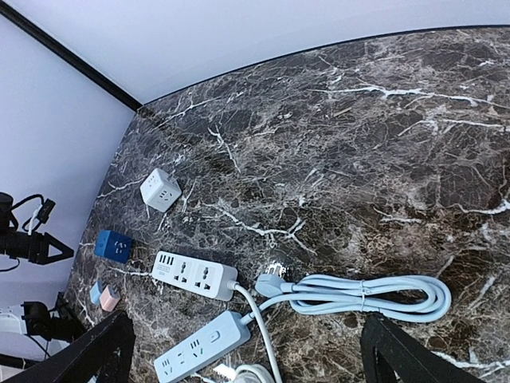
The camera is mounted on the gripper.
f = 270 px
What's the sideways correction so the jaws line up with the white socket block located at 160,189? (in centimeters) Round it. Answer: left 16
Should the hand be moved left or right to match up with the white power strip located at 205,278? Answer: left
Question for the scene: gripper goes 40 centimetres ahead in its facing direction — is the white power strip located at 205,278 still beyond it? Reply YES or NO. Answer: NO
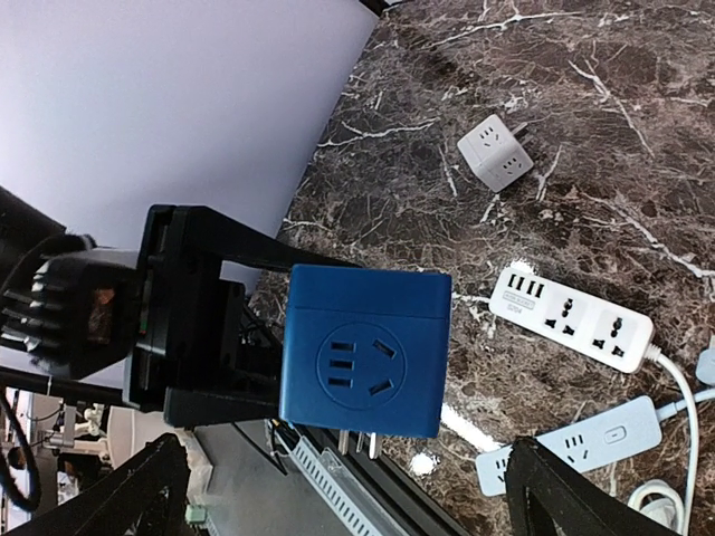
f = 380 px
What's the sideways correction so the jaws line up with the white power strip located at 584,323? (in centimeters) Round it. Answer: right 20
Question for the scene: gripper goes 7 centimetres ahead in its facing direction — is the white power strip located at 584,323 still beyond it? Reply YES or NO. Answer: YES
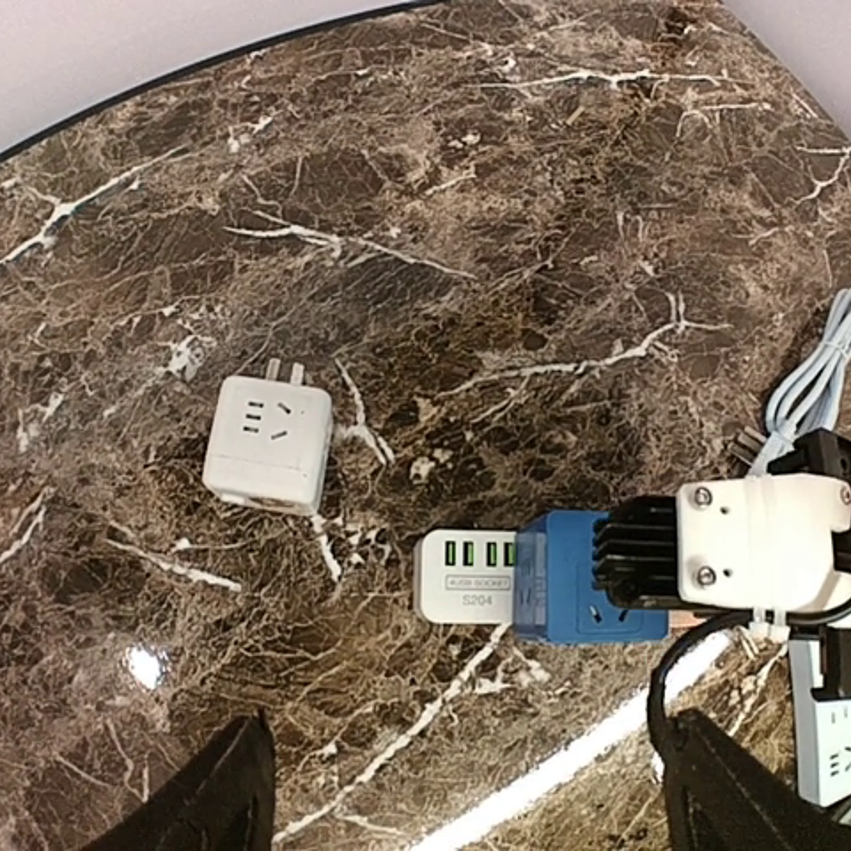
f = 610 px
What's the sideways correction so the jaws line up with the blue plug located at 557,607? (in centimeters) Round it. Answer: right 4
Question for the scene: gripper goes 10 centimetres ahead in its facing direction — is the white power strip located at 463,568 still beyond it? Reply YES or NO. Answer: YES
